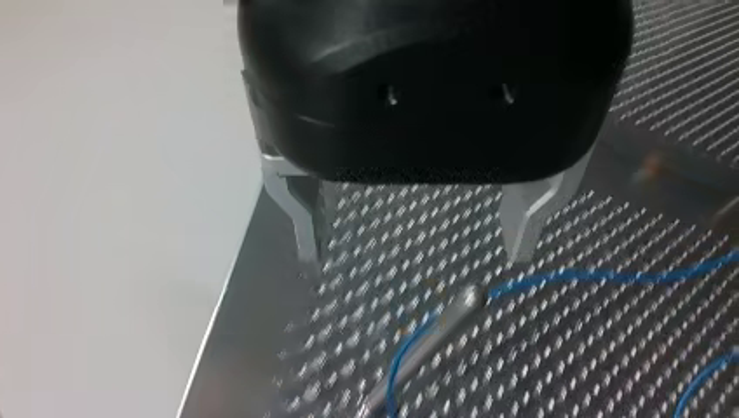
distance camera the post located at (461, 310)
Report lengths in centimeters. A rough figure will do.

23 centimeters

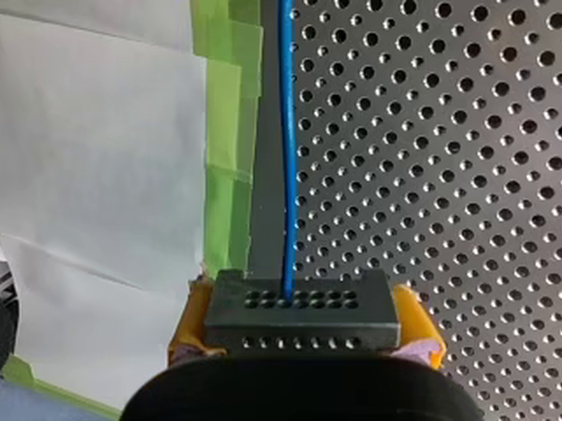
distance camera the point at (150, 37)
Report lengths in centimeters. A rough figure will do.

38 centimeters

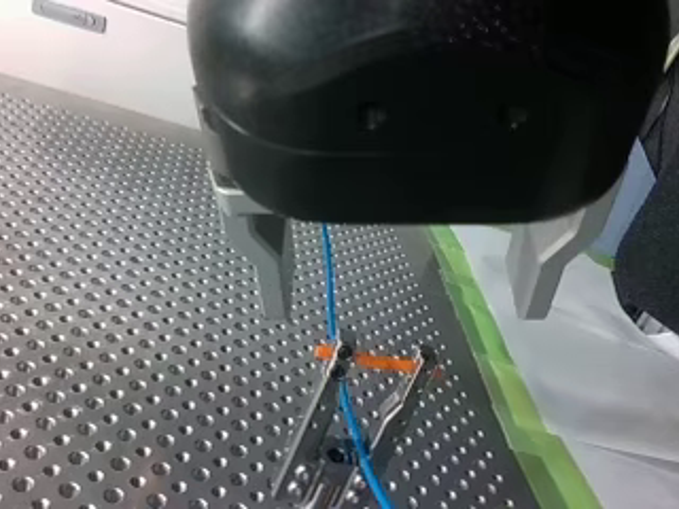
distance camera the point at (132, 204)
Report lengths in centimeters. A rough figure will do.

57 centimeters

